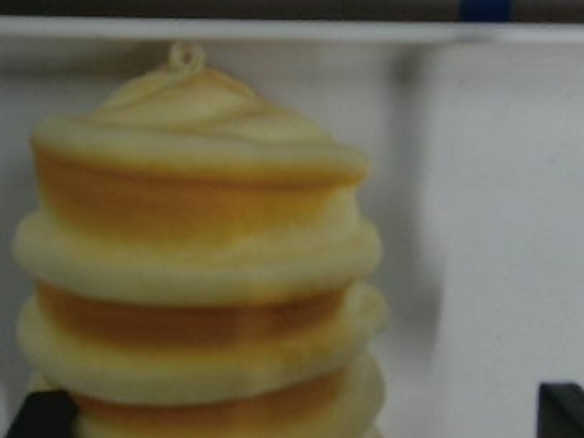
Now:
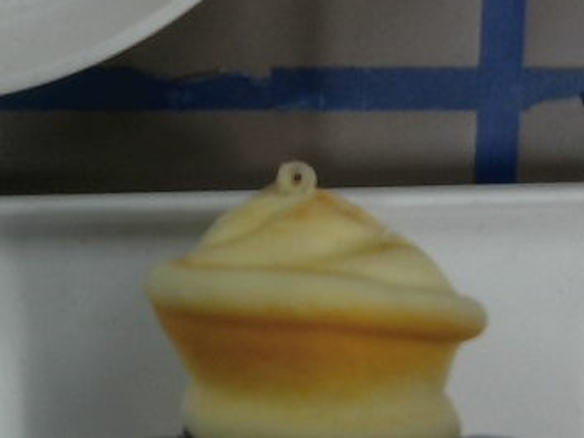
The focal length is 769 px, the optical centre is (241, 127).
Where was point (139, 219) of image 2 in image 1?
[56, 55]
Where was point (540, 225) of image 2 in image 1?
[533, 81]
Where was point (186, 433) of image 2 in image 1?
moved
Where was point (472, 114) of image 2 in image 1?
out of view
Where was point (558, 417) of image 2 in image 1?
[540, 310]
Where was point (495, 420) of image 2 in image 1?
[467, 311]
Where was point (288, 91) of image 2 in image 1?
out of view
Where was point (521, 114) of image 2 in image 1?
out of view
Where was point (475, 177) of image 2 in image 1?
[460, 20]
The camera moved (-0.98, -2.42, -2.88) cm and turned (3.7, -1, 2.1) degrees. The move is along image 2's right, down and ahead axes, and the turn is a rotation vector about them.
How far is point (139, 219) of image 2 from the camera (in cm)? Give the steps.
In image 1: (56, 55)
Lens distortion: small
Without the rotation = (56, 55) rotated by (-3.7, 1, -2.1) degrees = (69, 112)
Disparity in y = 112 - 219 = -107 px
Pixels from centre = 112 - 127 = -15 px
Depth = (focal length × move down - pixels from centre × move ahead) / disparity = (769 × (-2.42) - (-15) × (-2.88)) / (-107) = (-1860.98 - 43.2) / (-107) = -1904.18 / (-107) = 17.8 cm
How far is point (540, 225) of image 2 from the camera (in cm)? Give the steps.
In image 1: (533, 81)
Lens distortion: small
Without the rotation = (533, 81) rotated by (-3.7, 1, -2.1) degrees = (547, 120)
Disparity in y = 120 - 225 = -105 px
Pixels from centre = 120 - 127 = -7 px
Depth = (focal length × move down - pixels from centre × move ahead) / disparity = (769 × (-2.42) - (-7) × (-2.88)) / (-105) = (-1860.98 - 20.16) / (-105) = -1881.14 / (-105) = 17.9 cm
